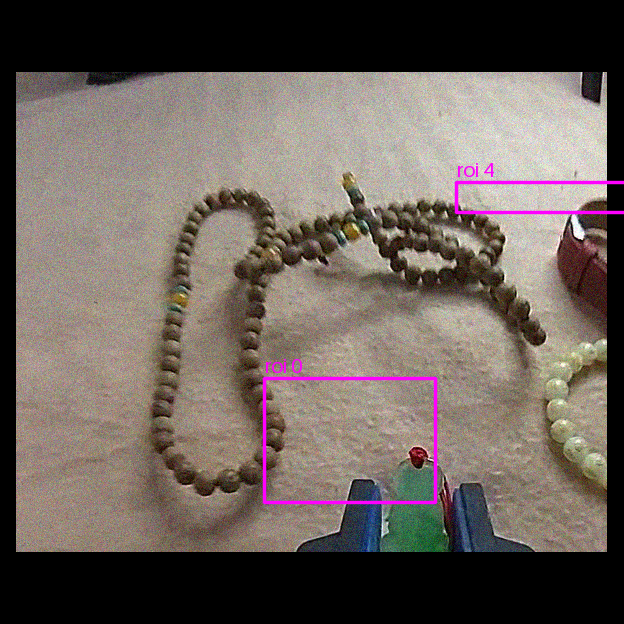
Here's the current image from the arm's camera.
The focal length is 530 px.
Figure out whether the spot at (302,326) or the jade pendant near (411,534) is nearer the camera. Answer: jade pendant near (411,534)
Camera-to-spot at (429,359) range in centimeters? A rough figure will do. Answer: 17
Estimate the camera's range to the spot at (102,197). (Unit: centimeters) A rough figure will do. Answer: 24
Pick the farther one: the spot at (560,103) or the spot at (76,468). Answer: spot at (560,103)
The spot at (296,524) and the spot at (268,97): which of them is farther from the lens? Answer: spot at (268,97)
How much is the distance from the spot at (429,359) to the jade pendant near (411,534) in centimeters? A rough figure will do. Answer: 7
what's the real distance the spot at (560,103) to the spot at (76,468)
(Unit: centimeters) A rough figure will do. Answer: 34
